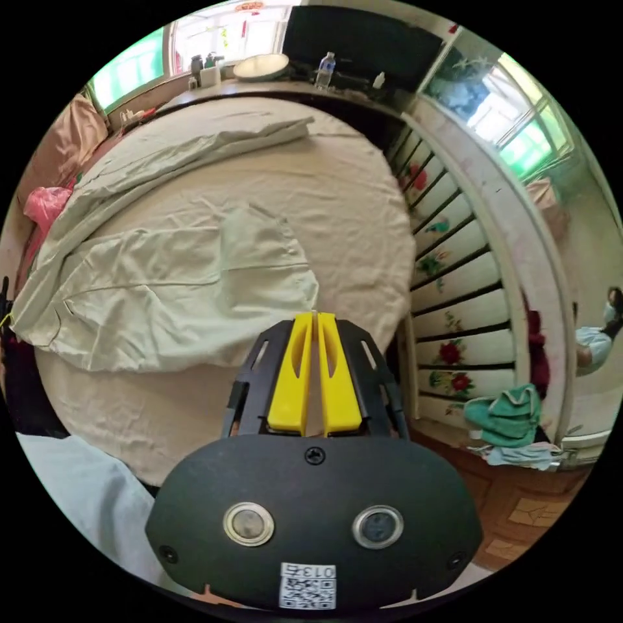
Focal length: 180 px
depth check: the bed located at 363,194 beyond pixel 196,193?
yep
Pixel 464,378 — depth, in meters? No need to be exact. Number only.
0.46
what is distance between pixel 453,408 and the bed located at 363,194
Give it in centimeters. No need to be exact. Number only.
72
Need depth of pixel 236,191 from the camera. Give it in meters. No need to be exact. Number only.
0.27
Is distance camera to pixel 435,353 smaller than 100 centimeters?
yep
